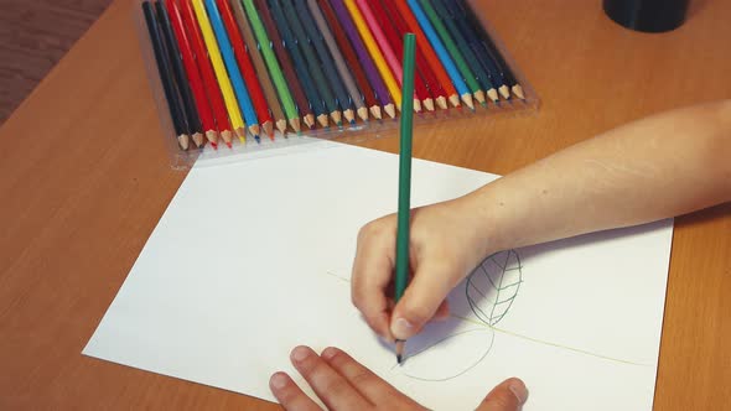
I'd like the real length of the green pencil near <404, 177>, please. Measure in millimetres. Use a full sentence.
The overall length of the green pencil near <404, 177> works out to 168mm.
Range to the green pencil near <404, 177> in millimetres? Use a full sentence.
The green pencil near <404, 177> is at a depth of 499mm.
